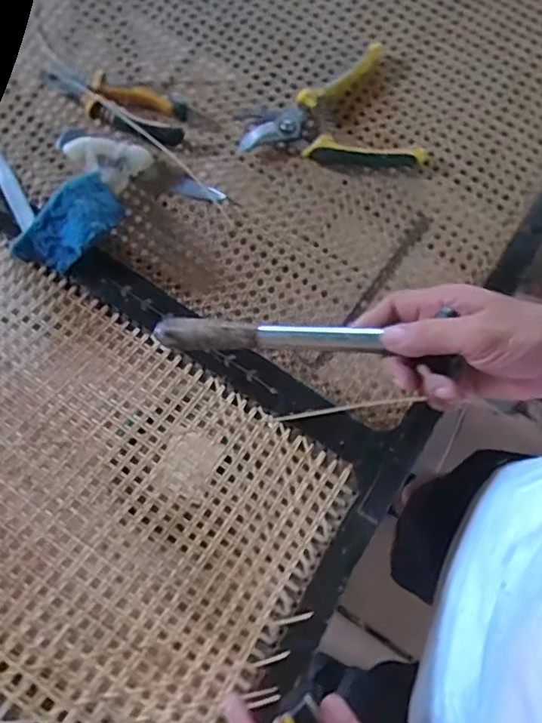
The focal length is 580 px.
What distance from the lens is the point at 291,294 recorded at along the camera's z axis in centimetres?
56.8

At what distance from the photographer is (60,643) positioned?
0.39m

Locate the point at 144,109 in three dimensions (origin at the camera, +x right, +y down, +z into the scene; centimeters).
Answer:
(-13.2, -26.4, 60.4)

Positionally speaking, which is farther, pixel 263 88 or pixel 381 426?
pixel 263 88

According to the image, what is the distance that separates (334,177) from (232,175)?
0.10 metres

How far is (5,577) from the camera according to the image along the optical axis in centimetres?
40.8

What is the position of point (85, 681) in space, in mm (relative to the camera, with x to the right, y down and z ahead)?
(-123, 212, 382)

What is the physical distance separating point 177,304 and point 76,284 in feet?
0.33

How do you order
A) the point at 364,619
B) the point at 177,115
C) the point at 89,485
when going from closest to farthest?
the point at 89,485 < the point at 177,115 < the point at 364,619

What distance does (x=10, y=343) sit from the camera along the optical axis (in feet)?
1.70

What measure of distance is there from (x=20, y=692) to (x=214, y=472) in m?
0.21

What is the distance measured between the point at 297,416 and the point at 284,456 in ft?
0.13

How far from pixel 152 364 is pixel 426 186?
32.6 centimetres

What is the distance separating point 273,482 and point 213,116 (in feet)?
1.26

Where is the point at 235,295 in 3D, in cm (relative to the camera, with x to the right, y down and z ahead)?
(-3.5, -6.5, 56.8)

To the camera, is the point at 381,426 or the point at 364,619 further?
the point at 364,619

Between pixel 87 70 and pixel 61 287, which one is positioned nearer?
pixel 61 287

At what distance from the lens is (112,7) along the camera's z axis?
635mm

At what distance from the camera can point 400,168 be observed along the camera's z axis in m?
0.58

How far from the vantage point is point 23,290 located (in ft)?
1.82

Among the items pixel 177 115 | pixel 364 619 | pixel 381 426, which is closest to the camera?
pixel 381 426

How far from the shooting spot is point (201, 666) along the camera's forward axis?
412 millimetres

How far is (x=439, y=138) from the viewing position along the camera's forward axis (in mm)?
599
